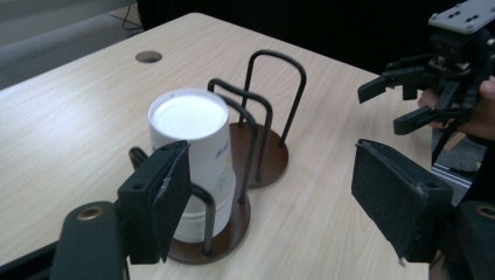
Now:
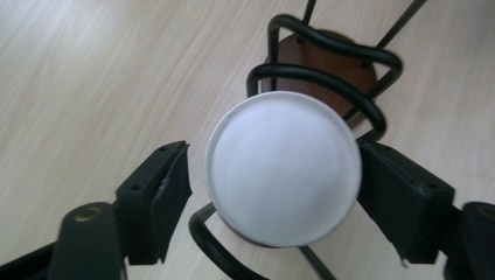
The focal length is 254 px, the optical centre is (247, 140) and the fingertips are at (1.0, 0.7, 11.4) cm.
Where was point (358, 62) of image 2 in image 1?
[277, 144]
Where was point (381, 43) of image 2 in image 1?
[285, 127]
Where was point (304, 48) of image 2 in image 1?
[242, 131]
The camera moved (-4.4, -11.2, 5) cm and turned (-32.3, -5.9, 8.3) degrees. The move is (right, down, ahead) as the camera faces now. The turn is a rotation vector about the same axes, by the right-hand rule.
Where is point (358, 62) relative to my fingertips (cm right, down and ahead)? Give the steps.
Match in image 1: (277, 144)
Lens distortion: small
With the camera's turn undone = (277, 144) rotated by (32.3, 5.9, -8.3) degrees = (301, -24)
Shift in y = -24 - 62 = -86 px
Pixels from centre = -24 - 140 = -164 px
Depth = (focal length * move down - pixels from centre * move ahead) / shift = (254 * (-11.2) - (-164) * 5) / (-86) = (-2844.8 - (-820)) / (-86) = -2024.8 / (-86) = 23.5 cm
Right of the camera = (x - centre x) * depth / focal length = (358 - 247) * 23.5 / 254 = 10.3 cm
Down from the camera = (y - centre y) * depth / focal length = (62 - 140) * 23.5 / 254 = -7.2 cm
From the fingertips = (right, down, depth) - fingertips = (10.3, -7.2, 23.5) - (1.0, 0.7, 11.4) = (9.3, -7.9, 12.1) cm
Is that point where the fingertips would close? no
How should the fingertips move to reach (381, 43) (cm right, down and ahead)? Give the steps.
Match in image 1: (285, 127)
Lens distortion: small
With the camera's turn undone = (285, 127) rotated by (32.3, 5.9, -8.3) degrees = (310, -51)
Shift in y = -51 - 43 = -94 px
Pixels from centre = -51 - 140 = -191 px
Depth = (focal length * move down - pixels from centre * move ahead) / shift = (254 * (-11.2) - (-191) * 5) / (-94) = (-2844.8 - (-955)) / (-94) = -1889.8 / (-94) = 20.1 cm
Right of the camera = (x - centre x) * depth / focal length = (381 - 247) * 20.1 / 254 = 10.6 cm
Down from the camera = (y - centre y) * depth / focal length = (43 - 140) * 20.1 / 254 = -7.7 cm
From the fingertips = (right, down, depth) - fingertips = (10.6, -7.7, 20.1) - (1.0, 0.7, 11.4) = (9.6, -8.4, 8.7) cm
Is that point where the fingertips would close? no
